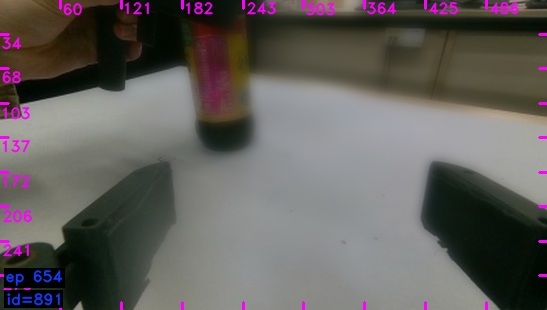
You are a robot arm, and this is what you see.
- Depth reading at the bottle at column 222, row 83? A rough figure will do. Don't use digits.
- twenty-six centimetres
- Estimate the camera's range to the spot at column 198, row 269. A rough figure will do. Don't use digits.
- seventeen centimetres
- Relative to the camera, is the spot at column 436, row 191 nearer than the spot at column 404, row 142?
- yes
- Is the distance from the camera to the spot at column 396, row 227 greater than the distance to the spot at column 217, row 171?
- no
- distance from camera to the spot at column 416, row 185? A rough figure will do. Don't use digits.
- twenty-four centimetres
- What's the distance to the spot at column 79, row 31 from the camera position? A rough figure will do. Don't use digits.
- twenty-three centimetres
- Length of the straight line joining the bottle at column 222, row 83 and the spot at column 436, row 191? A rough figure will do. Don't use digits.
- twenty-one centimetres
